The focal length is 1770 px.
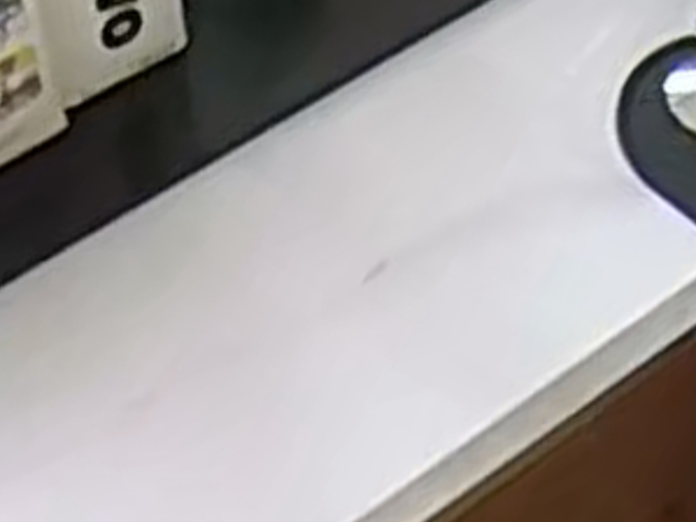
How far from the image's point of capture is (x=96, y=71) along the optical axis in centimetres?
85.6

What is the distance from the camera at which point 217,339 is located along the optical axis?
80.4 cm

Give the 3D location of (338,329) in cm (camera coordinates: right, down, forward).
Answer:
(-0.4, 3.1, 80.4)

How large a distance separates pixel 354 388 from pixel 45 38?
0.716 feet

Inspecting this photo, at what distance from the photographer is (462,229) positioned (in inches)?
32.49

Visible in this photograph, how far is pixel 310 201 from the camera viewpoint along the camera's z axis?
0.832 meters

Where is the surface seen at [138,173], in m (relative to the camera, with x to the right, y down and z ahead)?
(-0.109, -0.045, 0.916)

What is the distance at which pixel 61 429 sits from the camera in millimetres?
775

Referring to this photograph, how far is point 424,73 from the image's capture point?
2.876ft

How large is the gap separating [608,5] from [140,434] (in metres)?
0.336

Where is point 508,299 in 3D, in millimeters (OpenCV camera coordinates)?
(73, 17, 808)

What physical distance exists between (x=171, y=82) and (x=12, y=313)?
16.1 centimetres

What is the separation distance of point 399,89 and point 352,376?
158 millimetres

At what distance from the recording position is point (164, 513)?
29.56 inches

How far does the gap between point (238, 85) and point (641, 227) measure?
0.408m

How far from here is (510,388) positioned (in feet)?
2.586

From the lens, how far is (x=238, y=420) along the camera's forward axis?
30.64 inches

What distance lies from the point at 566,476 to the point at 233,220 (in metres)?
0.197
